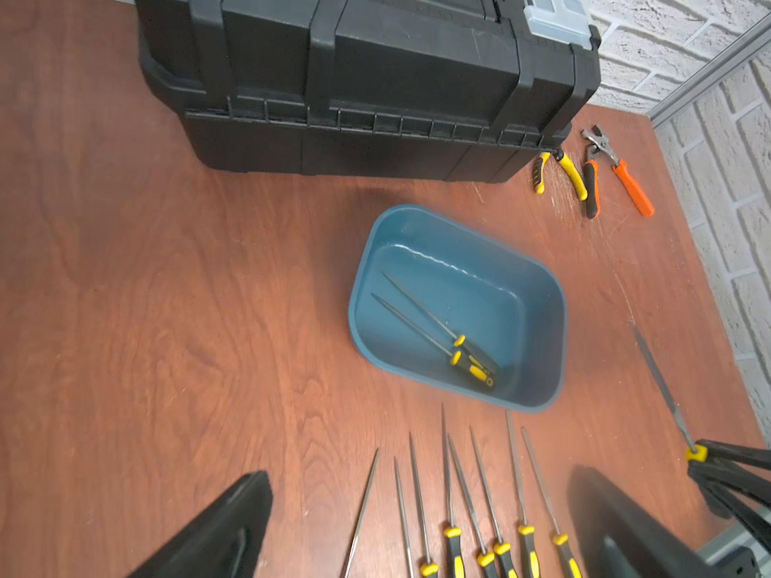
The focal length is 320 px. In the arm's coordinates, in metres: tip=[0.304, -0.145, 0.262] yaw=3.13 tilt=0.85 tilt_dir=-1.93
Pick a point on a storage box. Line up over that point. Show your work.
Storage box: at (415, 89)
Spot straight below the gripper: (331, 429)
Error right in the picture: about 0.035 m
Error up in the picture: about 0.267 m
Picture right, in the arm's axes = (cos(yaw), sin(yaw)) = (cos(3.13), sin(3.13)) = (-1.000, 0.012)
Picture up, in the arm's axes = (-sin(yaw), cos(yaw)) = (-0.012, -1.000)
Move = error right * picture right + error up * picture up = 0.035 * (-1.000, 0.012) + 0.267 * (-0.012, -1.000) = (-0.038, -0.267) m
New position = tip + move = (0.304, -0.145) + (-0.038, -0.267) = (0.266, -0.412) m
Length of the move = sqrt((-0.038)^2 + (-0.267)^2) = 0.270 m
Lined up before moving (within 0.02 m)? 0.270 >= 0.02, so no
